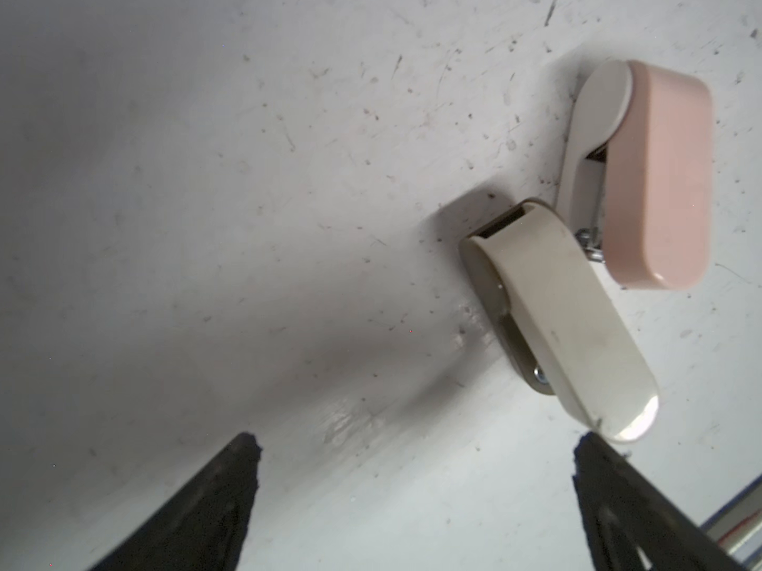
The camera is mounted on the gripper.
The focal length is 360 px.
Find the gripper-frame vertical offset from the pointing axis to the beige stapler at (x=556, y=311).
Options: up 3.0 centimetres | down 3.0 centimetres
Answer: up 3.0 centimetres
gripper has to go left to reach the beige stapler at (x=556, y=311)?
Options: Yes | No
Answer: No
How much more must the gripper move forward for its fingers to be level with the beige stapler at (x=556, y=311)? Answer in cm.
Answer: 1.7 centimetres
